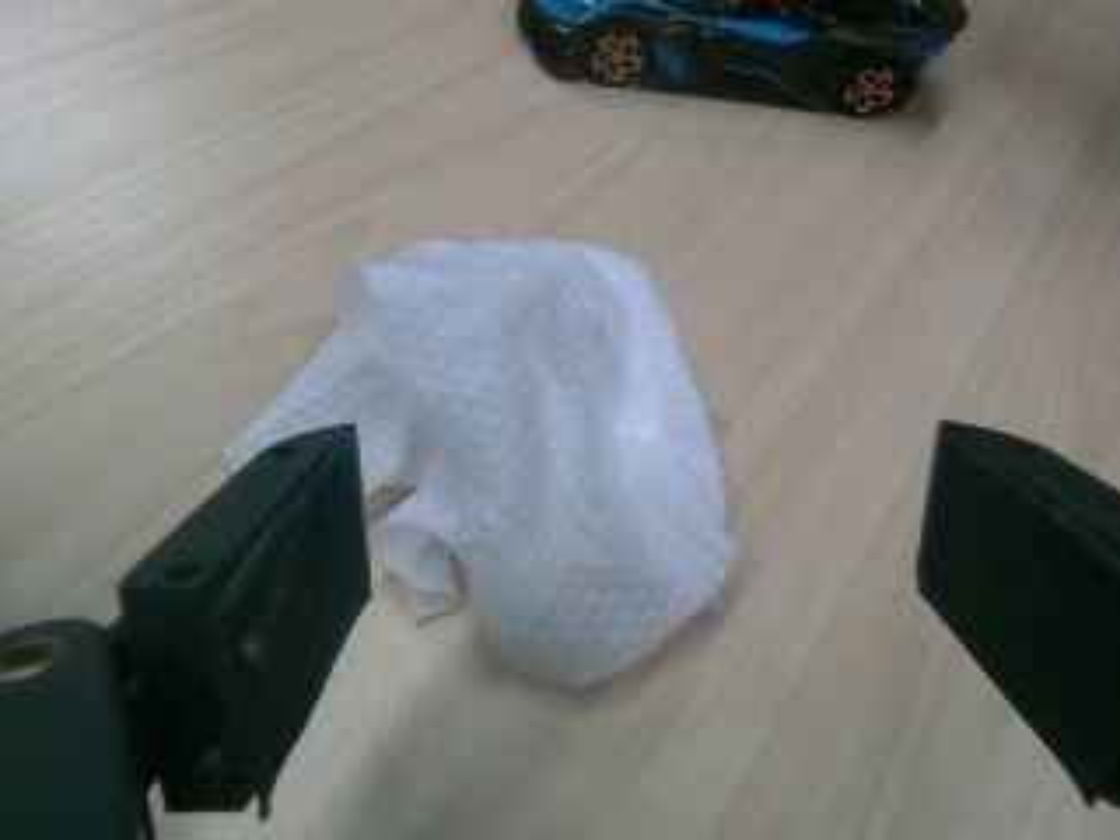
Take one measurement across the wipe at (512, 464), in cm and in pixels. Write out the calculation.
True size ≈ 9.2 cm
Edge pixels: (414, 611), (643, 271)
Size in pixels = √((643 - 414)² + (611 - 271)²) = 410 px
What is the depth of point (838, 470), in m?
0.180
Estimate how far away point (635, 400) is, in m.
0.163
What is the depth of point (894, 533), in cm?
17.3
